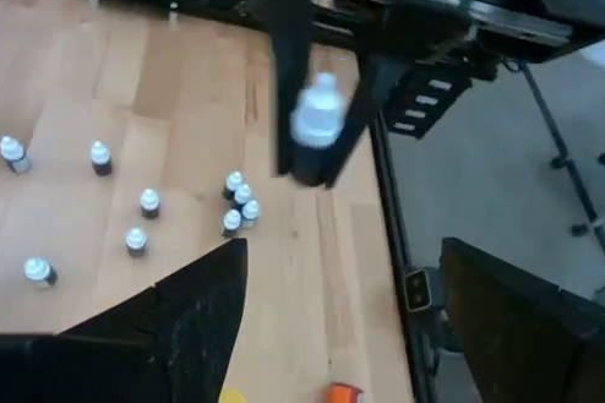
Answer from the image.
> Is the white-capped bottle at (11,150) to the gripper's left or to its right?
Confirmed: left.
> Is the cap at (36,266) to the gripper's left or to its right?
Confirmed: left.
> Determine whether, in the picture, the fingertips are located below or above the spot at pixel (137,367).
In the picture, the fingertips are above the spot at pixel (137,367).
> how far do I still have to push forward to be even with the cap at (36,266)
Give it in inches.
Around 7.7 in forward.
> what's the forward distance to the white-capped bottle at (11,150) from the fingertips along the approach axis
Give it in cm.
Still 27.7 cm.
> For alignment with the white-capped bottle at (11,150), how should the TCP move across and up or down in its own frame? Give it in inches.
Go 12.0 in left and 1.7 in down.
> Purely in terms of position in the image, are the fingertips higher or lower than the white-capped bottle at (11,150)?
The fingertips are lower in the image.
